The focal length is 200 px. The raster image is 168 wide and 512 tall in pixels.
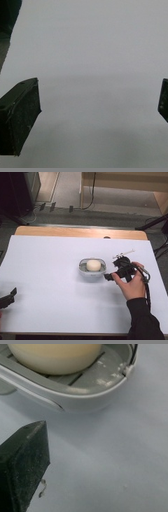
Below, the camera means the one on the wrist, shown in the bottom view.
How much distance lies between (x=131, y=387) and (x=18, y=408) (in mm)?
104

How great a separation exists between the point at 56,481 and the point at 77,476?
0.018m

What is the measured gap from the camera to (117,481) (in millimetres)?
155

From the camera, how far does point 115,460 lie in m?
0.158

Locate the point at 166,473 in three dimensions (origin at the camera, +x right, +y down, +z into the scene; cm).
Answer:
(6.5, 3.6, 14.7)

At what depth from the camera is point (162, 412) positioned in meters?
0.156

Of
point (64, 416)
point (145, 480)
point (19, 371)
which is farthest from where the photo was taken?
point (64, 416)

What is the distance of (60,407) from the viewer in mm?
126

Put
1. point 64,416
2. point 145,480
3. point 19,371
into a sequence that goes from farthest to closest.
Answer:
1. point 64,416
2. point 145,480
3. point 19,371

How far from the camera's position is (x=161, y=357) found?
0.539 feet

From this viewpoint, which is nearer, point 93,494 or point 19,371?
point 19,371

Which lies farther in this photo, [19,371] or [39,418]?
[39,418]

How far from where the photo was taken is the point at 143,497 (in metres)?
0.148

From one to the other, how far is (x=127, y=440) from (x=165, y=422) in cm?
3.5

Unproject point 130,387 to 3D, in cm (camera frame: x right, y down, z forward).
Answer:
(4.1, -3.5, 16.5)

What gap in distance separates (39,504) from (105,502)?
54 millimetres

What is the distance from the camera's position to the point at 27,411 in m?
0.183

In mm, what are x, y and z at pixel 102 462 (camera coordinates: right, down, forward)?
(16, 28, 160)

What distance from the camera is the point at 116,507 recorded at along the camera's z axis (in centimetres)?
15.1

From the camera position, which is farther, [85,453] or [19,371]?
[85,453]

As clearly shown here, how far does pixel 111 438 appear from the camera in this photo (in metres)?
0.162

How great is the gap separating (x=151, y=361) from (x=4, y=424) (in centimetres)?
14.4

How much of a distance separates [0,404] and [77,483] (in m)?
0.102
